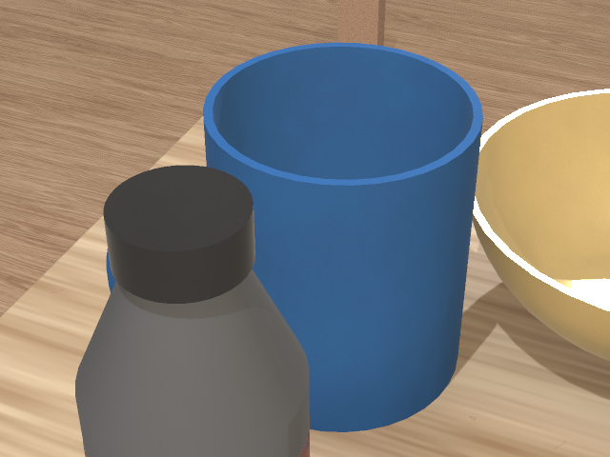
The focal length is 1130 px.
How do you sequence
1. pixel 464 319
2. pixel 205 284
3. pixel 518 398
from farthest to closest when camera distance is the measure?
pixel 464 319 > pixel 518 398 > pixel 205 284

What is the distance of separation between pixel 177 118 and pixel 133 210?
6.645 ft

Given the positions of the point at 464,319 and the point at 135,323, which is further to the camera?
the point at 464,319

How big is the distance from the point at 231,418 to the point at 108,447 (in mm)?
28

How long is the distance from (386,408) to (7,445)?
128mm

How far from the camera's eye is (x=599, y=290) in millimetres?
438

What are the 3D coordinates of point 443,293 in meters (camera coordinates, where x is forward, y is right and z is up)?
(0.367, 0.045, -0.021)

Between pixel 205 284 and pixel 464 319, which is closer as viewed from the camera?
pixel 205 284

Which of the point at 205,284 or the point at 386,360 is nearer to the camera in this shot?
the point at 205,284

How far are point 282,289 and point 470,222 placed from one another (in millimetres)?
66

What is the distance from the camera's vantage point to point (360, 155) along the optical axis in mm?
418

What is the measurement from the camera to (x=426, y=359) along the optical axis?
14.90 inches

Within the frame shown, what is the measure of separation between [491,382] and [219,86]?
5.60 inches

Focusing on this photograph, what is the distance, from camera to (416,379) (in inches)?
15.00

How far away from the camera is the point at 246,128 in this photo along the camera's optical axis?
1.293 ft

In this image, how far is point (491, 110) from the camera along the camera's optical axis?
7.379 ft

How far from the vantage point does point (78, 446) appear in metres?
0.380

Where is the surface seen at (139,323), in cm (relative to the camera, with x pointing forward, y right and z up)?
(23.0, -3.3, -1.9)

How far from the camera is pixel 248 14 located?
2.598 meters

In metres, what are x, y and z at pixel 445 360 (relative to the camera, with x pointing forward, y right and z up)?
(0.391, 0.048, -0.045)

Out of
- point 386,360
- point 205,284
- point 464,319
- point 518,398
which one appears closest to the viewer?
point 205,284

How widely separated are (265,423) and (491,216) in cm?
21.4

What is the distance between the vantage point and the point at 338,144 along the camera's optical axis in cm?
41.6
